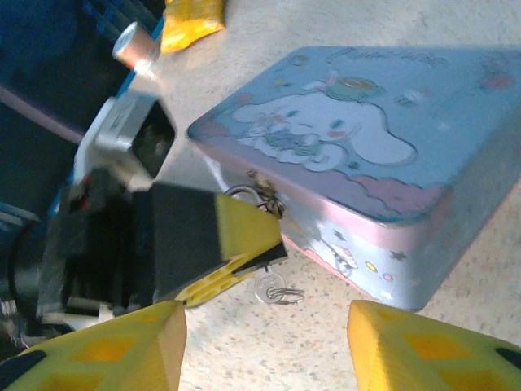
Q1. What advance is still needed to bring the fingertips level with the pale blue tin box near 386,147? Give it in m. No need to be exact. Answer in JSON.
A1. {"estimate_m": 0.07}

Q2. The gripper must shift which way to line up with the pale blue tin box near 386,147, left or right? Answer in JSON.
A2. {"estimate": "right"}

